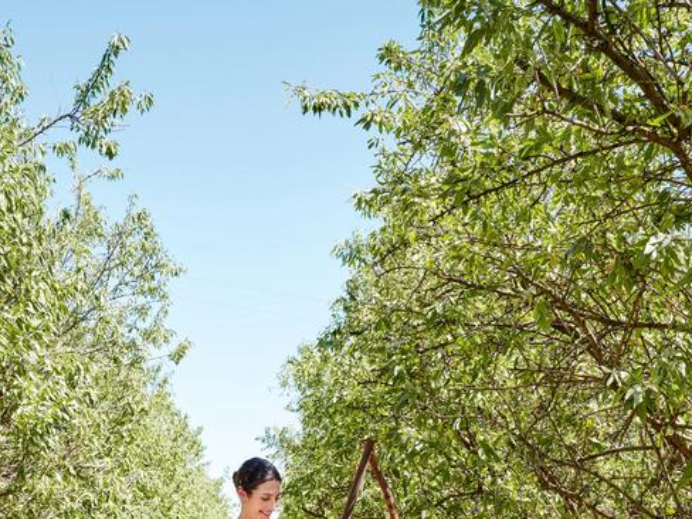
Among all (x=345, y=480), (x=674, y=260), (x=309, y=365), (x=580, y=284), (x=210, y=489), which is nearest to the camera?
(x=674, y=260)

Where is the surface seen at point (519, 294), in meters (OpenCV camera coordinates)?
(1.43, 0.29, 7.12)

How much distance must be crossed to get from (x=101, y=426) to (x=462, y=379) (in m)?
10.6

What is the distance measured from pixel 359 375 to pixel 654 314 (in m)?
7.72

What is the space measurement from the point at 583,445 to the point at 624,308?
1456 millimetres

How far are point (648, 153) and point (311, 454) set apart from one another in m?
18.9

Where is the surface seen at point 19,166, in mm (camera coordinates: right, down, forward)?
(-3910, -1111, 10262)

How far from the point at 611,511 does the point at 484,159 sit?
5464 mm

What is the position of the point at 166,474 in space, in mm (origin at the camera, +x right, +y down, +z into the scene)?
(-6938, 8310, 33255)

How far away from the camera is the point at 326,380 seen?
2281 centimetres

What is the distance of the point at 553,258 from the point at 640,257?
1.60 m

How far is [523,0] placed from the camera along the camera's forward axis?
273 inches

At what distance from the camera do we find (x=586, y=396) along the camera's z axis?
8.55 metres

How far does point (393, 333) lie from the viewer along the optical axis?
9.18 metres

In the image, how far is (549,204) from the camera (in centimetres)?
812

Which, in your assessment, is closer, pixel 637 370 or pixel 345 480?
pixel 637 370

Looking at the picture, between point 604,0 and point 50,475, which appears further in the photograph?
point 50,475

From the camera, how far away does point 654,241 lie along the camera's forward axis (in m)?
4.94

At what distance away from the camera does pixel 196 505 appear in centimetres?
4630

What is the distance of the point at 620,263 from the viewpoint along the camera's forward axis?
5.83m

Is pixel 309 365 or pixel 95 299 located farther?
pixel 309 365

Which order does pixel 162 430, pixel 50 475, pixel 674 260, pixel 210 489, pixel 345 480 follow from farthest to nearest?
pixel 210 489
pixel 162 430
pixel 345 480
pixel 50 475
pixel 674 260

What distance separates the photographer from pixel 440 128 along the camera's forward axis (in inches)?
294
